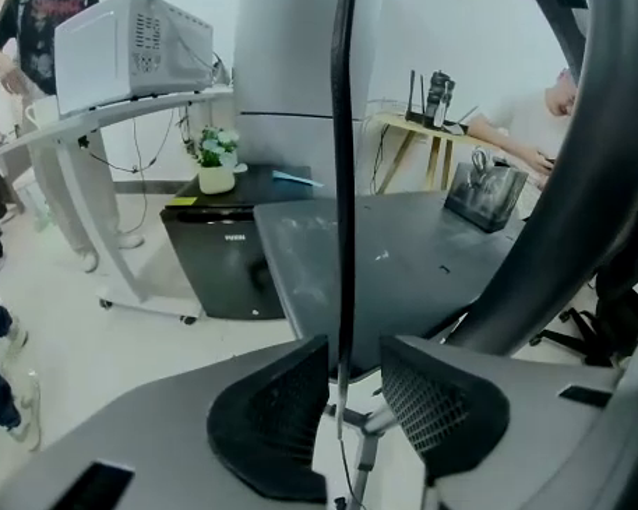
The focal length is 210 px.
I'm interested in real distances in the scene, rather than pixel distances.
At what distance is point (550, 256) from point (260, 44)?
0.92 metres

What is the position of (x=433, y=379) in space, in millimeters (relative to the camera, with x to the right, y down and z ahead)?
(41, 48, 67)

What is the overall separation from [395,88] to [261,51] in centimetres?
74.8

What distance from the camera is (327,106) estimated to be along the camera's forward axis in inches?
28.11

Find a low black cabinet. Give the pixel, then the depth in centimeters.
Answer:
(221, 255), 60.4 centimeters

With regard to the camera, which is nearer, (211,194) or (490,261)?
(490,261)

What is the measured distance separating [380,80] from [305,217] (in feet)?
3.69

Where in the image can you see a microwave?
(127, 52)

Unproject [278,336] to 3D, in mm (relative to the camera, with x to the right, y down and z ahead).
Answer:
(-157, 308, 797)

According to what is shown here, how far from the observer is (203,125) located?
4.053ft

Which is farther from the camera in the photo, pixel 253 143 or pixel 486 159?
pixel 253 143

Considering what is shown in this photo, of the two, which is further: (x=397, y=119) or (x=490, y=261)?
(x=397, y=119)

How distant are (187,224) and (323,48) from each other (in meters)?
0.75

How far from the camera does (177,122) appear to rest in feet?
4.01

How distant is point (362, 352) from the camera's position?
133 mm

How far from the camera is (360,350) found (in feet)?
0.44

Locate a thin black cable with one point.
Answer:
(348, 85)

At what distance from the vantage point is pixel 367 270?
184 mm

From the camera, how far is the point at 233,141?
0.53 metres

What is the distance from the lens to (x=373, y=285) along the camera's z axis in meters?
0.17
